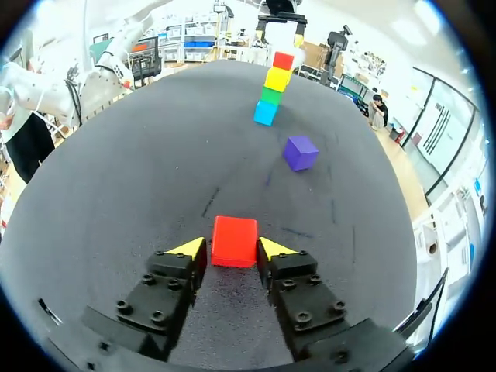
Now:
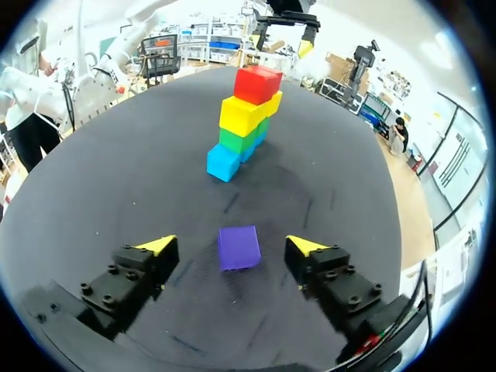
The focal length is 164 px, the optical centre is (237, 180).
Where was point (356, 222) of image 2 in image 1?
[357, 151]
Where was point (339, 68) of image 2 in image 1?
[314, 54]
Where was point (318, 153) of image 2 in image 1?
[318, 113]
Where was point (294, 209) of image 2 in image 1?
[317, 141]
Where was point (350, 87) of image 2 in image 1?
[326, 70]
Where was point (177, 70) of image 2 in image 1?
[159, 71]
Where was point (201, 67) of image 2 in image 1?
[180, 67]
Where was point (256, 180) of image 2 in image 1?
[288, 126]
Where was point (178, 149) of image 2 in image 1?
[224, 110]
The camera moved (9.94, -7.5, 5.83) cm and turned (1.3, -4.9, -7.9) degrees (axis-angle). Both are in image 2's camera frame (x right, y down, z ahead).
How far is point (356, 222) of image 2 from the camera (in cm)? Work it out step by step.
Match in image 1: (357, 151)
Lens distortion: too large to triangulate
Estimated depth: about 18.0 cm
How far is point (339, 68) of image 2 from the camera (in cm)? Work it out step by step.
Match in image 1: (314, 54)
Lens distortion: too large to triangulate
Estimated depth: about 242.5 cm
